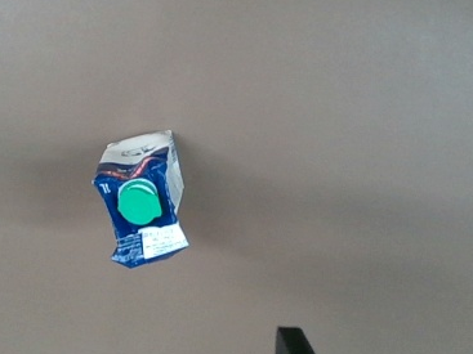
gripper opening for the green cap: 33 millimetres.
the green cap distance from lens: 380 millimetres.
